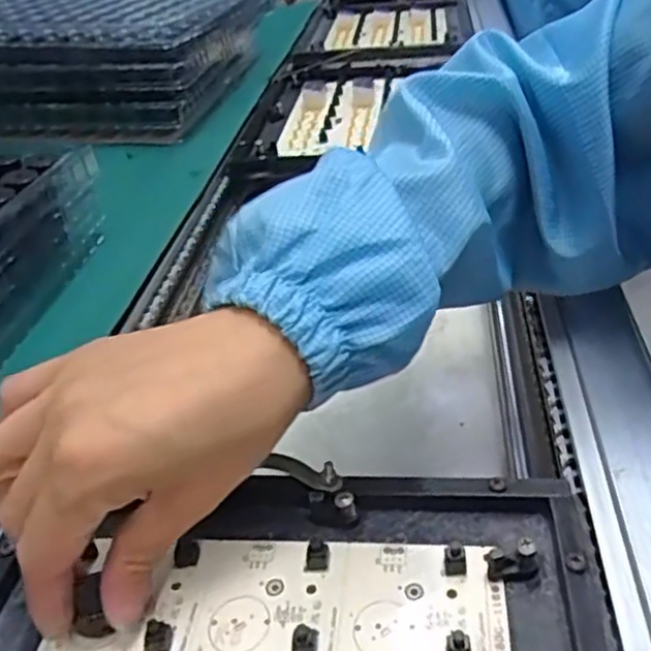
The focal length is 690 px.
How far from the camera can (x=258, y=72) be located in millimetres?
802

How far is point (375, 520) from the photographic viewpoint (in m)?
0.290

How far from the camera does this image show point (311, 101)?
70.3cm

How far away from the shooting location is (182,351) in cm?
24.0

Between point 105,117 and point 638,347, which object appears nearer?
point 638,347

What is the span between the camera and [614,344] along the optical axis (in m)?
0.346

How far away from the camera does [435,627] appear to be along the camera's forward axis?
25.1cm

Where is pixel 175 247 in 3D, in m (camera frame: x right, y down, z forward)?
(-0.106, -0.056, 0.494)

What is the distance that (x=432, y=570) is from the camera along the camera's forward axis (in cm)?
26.9

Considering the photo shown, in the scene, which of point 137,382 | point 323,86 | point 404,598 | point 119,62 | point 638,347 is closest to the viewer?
point 137,382

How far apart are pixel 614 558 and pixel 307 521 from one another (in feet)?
0.397

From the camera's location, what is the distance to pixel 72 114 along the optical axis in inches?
25.16

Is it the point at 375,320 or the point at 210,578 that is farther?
the point at 210,578

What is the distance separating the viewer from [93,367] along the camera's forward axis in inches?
9.79

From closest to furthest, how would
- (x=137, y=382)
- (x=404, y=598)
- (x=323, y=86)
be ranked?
(x=137, y=382)
(x=404, y=598)
(x=323, y=86)

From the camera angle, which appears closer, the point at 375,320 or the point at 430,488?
the point at 375,320

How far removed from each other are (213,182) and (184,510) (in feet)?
1.232

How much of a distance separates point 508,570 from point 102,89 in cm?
54.2

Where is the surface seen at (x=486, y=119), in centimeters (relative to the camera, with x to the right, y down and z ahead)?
(7.6, -9.7, 31.8)

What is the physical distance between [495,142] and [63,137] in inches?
18.81

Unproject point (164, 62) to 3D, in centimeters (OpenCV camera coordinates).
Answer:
(-14.1, -23.0, 60.0)

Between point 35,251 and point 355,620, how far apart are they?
28.2 cm

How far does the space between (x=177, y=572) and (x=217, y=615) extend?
2.6 cm
